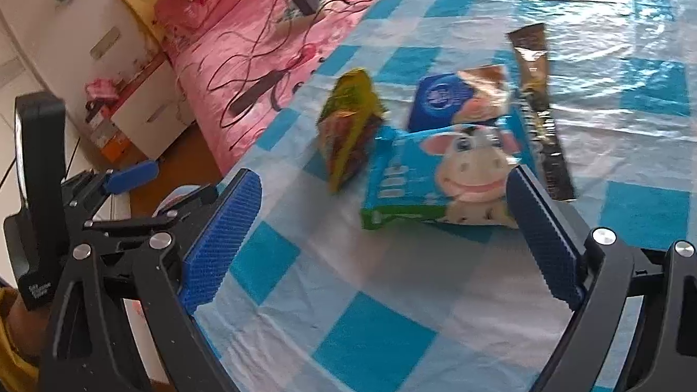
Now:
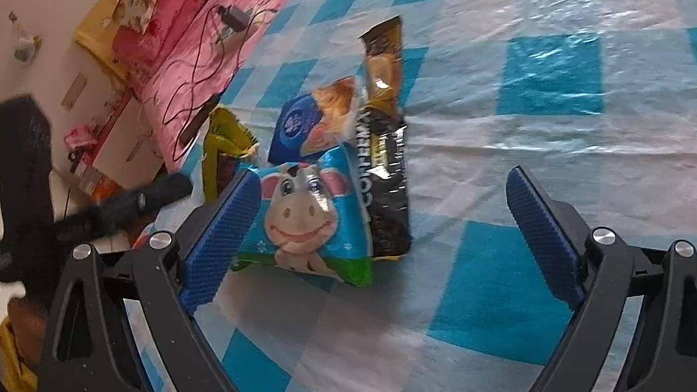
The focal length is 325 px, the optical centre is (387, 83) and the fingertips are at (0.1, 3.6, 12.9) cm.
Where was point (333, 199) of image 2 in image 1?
[513, 155]
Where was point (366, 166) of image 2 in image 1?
[534, 133]
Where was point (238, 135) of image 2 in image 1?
[369, 101]
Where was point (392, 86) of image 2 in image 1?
[544, 75]
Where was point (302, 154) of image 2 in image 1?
[455, 123]
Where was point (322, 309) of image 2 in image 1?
[480, 259]
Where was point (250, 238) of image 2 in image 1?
[415, 192]
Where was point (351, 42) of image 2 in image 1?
[479, 38]
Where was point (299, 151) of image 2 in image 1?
[450, 120]
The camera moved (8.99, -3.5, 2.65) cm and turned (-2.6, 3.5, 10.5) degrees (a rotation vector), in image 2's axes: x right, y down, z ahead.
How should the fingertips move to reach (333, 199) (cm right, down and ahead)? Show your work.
Match in image 1: (513, 155)
Lens distortion: too large to triangulate
Depth ≈ 14.3 cm
Right of the camera ≈ -2.5 cm
Down from the camera ≈ 5.4 cm
From the fingertips = (right, down, depth) - fingertips = (-2.5, 5.4, 14.3) - (0.1, 3.6, 12.9) = (-2.6, 1.8, 1.4) cm
Is that point where the fingertips would close? no
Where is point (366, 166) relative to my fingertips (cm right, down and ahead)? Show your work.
Match in image 1: (534, 133)
Lens distortion: too large to triangulate
Depth ≈ 15.4 cm
Right of the camera ≈ -1.0 cm
Down from the camera ≈ 4.1 cm
From the fingertips = (right, down, depth) - fingertips = (-1.0, 4.1, 15.4) - (0.1, 3.6, 12.9) = (-1.1, 0.5, 2.5) cm
Is that point where the fingertips would close? no
